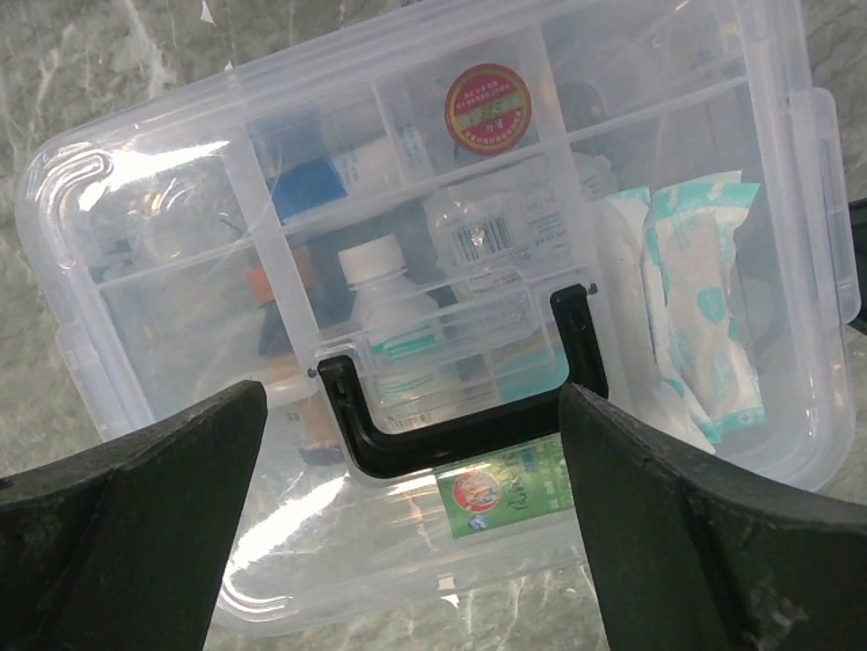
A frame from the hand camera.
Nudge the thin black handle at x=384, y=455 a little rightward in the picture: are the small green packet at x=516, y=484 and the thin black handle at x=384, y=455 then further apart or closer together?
closer together
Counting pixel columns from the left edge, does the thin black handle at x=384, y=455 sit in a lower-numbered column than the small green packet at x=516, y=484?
yes
